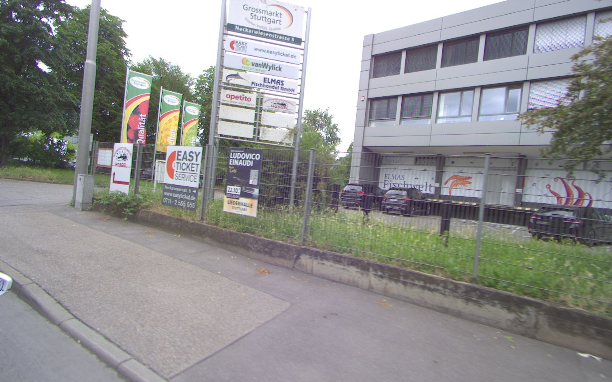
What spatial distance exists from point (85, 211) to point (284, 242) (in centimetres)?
615

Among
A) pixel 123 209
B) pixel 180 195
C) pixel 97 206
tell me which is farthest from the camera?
pixel 97 206

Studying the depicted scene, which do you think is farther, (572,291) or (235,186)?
(235,186)

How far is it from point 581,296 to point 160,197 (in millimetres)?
8033

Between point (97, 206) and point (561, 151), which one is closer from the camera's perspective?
point (561, 151)

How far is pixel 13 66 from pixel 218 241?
20.7m

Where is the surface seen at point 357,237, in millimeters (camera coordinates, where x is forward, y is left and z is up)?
(5552, -887, -647)

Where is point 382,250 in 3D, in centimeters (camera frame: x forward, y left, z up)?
(506, -120, -78)

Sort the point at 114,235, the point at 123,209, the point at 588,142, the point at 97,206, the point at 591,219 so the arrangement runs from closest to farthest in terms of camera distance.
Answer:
the point at 591,219 → the point at 588,142 → the point at 114,235 → the point at 123,209 → the point at 97,206

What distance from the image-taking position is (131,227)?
6929mm

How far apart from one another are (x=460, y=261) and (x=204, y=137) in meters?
41.5

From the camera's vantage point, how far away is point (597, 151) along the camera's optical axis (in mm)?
4290

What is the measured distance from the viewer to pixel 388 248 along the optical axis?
4913 mm

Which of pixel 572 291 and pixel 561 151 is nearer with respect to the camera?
pixel 572 291

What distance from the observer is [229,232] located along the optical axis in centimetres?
574

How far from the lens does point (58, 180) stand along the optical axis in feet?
59.5

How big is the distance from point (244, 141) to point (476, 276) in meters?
6.77

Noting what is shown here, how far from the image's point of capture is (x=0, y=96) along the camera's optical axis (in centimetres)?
1932

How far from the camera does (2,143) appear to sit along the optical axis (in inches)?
741

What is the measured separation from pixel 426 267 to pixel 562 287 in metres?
1.57

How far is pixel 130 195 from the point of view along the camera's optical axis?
24.5 feet

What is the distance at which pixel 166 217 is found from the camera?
22.1 ft

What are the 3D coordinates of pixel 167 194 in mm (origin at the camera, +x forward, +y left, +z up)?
(7027, 3130, 110)
